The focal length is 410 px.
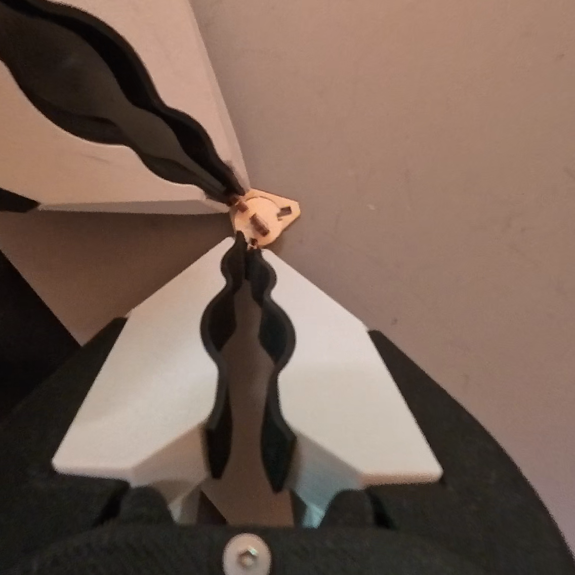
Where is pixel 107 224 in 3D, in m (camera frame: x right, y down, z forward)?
(-0.072, -0.025, 0.155)

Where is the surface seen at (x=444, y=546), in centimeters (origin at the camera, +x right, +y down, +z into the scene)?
(2.1, 3.5, 5.8)

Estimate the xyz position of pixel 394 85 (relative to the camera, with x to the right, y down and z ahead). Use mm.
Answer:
(35, -69, 142)

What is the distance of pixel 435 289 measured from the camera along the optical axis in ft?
0.569

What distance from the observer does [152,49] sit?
0.289 feet

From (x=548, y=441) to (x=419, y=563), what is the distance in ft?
0.630

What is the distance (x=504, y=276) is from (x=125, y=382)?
15.3cm

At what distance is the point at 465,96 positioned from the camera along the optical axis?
145mm

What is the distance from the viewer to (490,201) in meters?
0.160

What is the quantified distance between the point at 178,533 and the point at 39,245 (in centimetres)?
14.5

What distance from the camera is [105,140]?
0.094 meters

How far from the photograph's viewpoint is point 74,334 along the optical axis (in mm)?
173

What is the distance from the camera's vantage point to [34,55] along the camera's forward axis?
0.130 metres

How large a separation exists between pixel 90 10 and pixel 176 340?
2.72 inches

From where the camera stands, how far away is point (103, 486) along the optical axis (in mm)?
60

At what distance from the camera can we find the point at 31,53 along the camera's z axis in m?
0.130
